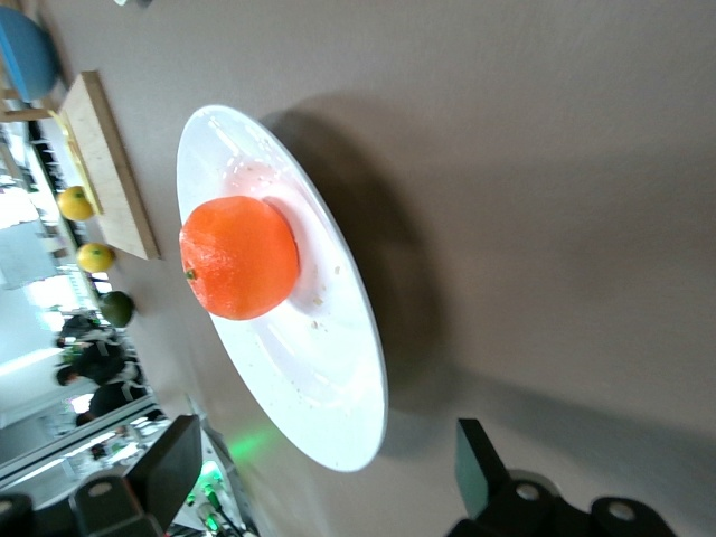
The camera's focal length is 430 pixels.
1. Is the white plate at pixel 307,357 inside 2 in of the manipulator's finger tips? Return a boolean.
false
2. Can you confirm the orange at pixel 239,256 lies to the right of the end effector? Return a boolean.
false
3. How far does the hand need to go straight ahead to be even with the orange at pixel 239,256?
6.9 cm
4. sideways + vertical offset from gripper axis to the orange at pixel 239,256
left by 5.1 cm and up by 5.9 cm
